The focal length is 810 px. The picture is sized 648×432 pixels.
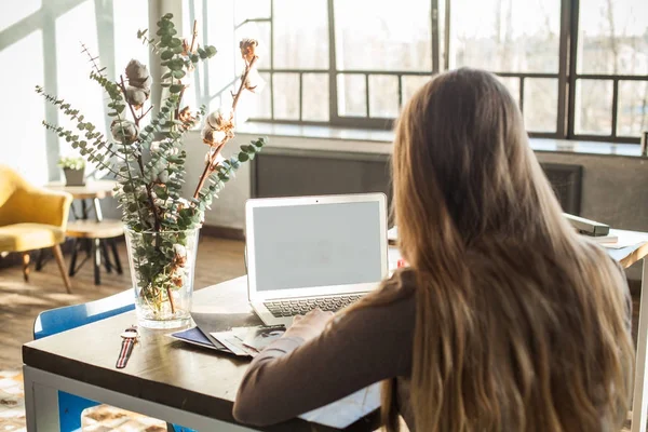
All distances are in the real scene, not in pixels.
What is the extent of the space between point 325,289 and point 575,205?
3.36 meters

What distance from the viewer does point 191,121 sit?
1.64 metres

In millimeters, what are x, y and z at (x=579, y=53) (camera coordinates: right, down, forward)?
(1646, -1048, 5242)

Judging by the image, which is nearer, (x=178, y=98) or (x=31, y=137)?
(x=178, y=98)

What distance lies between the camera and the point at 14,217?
4848 mm

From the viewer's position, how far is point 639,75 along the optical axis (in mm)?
5066

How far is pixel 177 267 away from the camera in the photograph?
166cm

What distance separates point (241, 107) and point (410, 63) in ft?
5.08

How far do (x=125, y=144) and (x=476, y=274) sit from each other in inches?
30.6

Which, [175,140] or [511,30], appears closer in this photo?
[175,140]

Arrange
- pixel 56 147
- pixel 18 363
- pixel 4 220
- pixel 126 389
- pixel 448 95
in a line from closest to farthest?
pixel 448 95, pixel 126 389, pixel 18 363, pixel 4 220, pixel 56 147

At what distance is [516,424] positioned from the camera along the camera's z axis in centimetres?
111

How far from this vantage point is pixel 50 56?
5613 mm

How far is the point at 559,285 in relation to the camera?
114cm

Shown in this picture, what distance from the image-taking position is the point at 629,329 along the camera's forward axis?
4.47ft

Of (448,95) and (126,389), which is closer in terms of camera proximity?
(448,95)

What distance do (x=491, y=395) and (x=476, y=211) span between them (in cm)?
25

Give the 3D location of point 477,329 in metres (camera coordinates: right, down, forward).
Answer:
(0.20, 0.15, 1.08)

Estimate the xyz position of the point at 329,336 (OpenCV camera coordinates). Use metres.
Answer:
(0.01, 0.17, 1.12)

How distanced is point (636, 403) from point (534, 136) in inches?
120

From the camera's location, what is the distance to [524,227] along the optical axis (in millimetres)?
1131

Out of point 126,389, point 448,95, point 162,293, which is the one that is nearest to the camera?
point 448,95

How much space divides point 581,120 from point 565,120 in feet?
0.34
